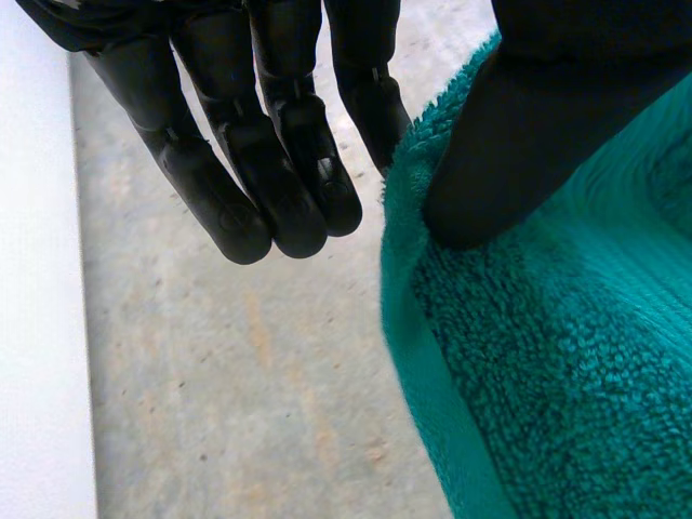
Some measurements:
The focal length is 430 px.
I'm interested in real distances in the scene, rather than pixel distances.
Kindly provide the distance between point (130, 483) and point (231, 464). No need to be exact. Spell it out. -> twelve centimetres
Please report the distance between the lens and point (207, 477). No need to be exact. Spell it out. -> forty-eight centimetres
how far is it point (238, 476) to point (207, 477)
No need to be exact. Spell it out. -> four centimetres
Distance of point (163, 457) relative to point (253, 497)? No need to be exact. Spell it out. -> twelve centimetres
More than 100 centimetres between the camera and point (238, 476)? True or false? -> false
